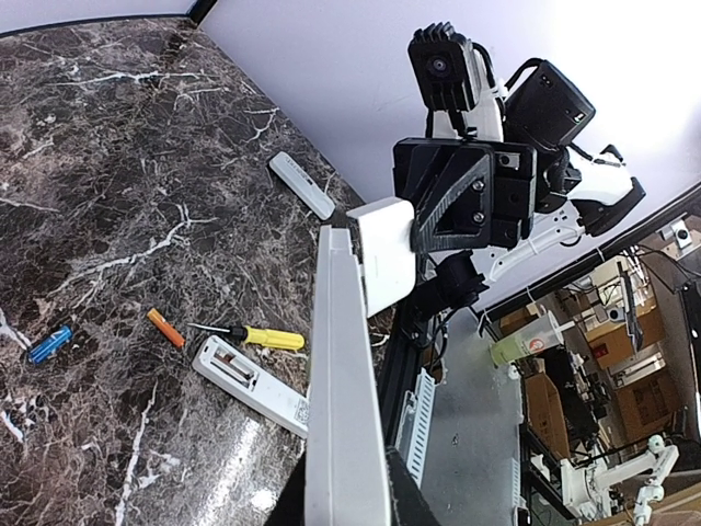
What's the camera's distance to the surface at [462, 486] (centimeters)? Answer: 52.4
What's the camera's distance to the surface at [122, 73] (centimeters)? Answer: 42.1
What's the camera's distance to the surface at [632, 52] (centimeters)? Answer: 50.0
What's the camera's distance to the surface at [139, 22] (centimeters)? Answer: 50.0
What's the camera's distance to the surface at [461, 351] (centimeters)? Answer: 75.6
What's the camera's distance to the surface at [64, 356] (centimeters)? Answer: 23.7
